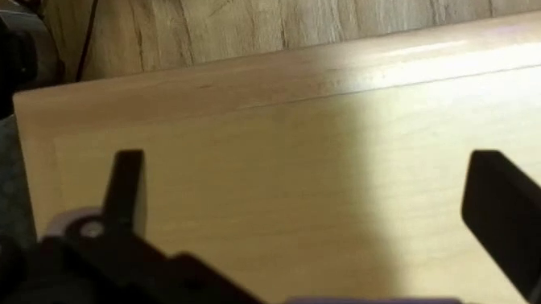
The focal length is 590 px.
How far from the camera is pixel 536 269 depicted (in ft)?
0.46

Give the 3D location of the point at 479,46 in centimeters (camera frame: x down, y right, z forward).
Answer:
(-5.1, 9.8, 29.2)

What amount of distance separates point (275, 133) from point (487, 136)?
100 millimetres

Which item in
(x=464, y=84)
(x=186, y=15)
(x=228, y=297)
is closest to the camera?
(x=228, y=297)

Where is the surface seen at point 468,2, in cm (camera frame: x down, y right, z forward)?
(-25.7, 33.4, 104.4)

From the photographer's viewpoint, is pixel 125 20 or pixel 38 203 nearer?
pixel 38 203

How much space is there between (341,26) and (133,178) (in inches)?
37.66

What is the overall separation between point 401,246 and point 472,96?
8.0cm

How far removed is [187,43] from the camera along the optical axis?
3.462 feet

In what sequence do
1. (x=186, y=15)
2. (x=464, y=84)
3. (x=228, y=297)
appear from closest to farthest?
1. (x=228, y=297)
2. (x=464, y=84)
3. (x=186, y=15)

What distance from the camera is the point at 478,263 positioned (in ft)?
1.00

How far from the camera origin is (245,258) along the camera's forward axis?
307mm

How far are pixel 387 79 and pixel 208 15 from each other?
0.80 meters

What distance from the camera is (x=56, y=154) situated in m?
0.30

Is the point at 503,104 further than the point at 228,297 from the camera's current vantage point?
Yes

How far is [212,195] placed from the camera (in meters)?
0.30

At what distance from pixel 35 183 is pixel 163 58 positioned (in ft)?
2.57

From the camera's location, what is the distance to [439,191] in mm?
300

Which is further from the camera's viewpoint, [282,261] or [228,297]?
[282,261]

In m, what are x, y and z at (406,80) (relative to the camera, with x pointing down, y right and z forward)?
(-0.035, 0.064, 0.293)

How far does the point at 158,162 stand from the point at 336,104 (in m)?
0.09

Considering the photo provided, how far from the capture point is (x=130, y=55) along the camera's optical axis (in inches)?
41.72

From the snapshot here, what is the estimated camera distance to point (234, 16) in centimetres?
104.9
